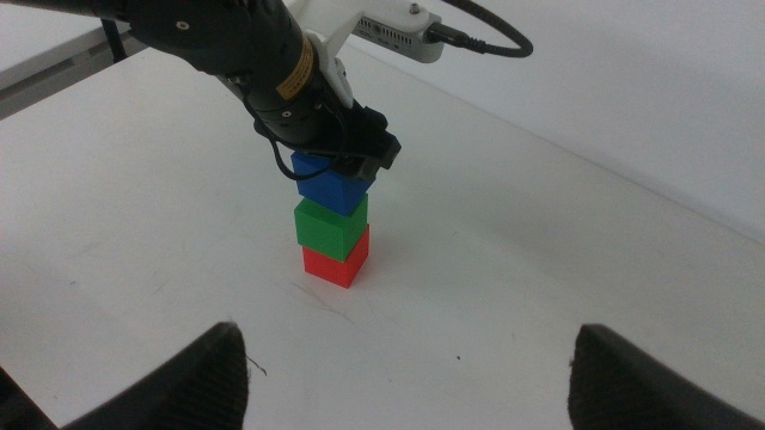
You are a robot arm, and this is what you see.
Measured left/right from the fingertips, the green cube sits six centimetres left.
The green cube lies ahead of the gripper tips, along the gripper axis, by thirty-five centimetres.
